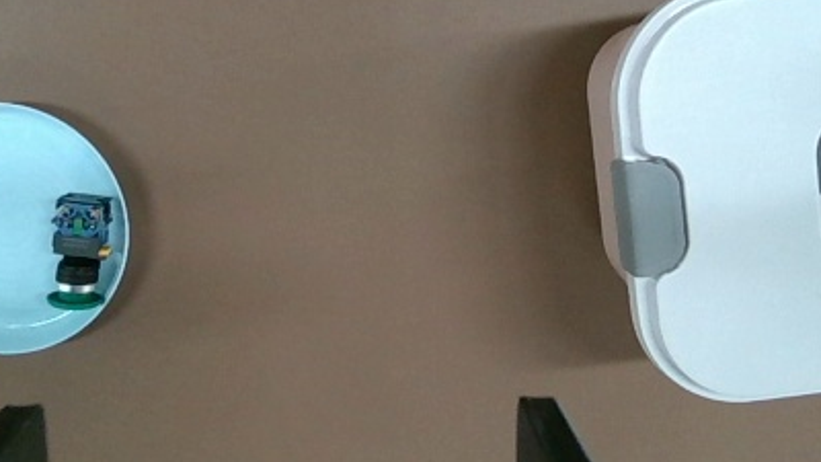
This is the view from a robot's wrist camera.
Point to the box, then give the depth in metres.

[783, 309], 0.437 meters

Check the distance from my fingertips to the green-blue switch.

approx. 0.424 meters

